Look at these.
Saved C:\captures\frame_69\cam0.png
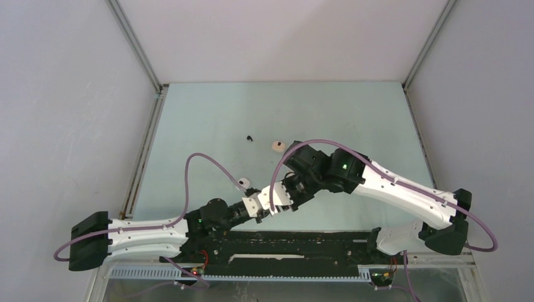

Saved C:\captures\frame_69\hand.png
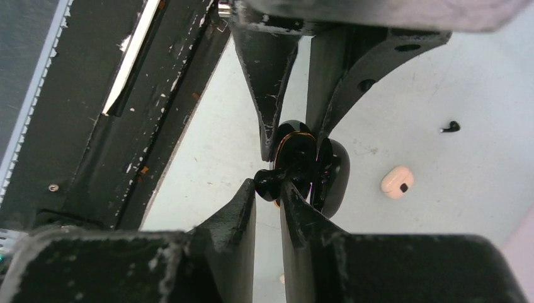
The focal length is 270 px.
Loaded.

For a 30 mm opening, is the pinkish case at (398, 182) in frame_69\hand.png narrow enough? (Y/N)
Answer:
N.
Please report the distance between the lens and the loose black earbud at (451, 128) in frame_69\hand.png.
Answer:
442 mm.
